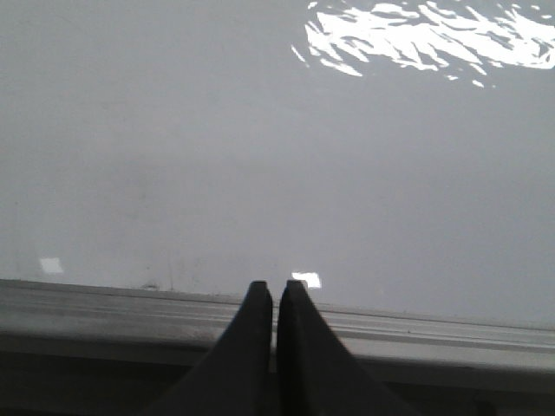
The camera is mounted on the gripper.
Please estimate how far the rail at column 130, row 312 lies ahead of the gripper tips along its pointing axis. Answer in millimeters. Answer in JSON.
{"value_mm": 43}
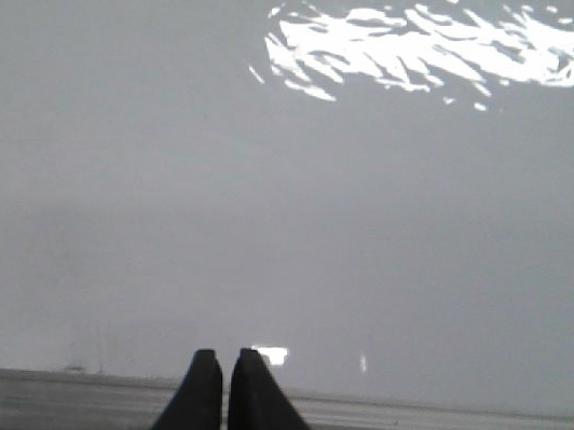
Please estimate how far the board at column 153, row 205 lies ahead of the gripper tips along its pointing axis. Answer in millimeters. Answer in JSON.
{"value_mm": 69}
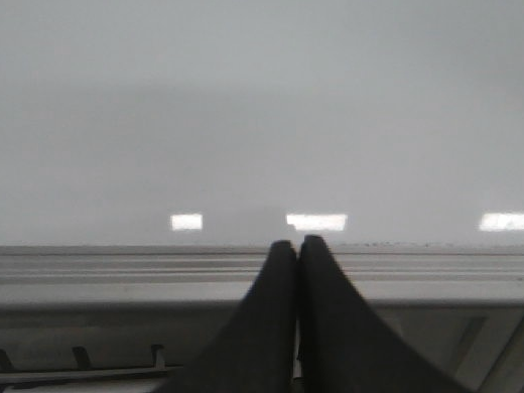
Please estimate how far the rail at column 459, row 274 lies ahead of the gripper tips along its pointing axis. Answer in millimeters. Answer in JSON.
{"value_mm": 57}
